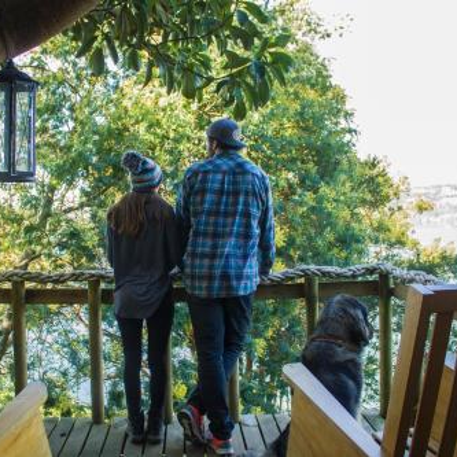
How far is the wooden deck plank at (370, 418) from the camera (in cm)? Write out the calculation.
Edge pixels: (366, 408), (381, 431)
True size ≈ 16.7 cm
Apparent size = √((381 - 366)² + (431 - 408)²) = 27 px
Focal length ≈ 630 px
Distance = focal length · true size / apparent size = 630 · 16.7 / 27 = 389.7 cm
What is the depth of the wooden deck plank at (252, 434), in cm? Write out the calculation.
Edge pixels: (246, 414), (257, 450)
True size ≈ 21.5 cm
Apparent size = √((257 - 246)² + (450 - 414)²) = 38 px
Distance = focal length · true size / apparent size = 630 · 21.5 / 38 = 356.4 cm
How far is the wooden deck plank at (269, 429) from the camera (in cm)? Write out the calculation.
Edge pixels: (260, 414), (269, 445)
True size ≈ 18.8 cm
Apparent size = √((269 - 260)² + (445 - 414)²) = 32 px
Distance = focal length · true size / apparent size = 630 · 18.8 / 32 = 370.1 cm
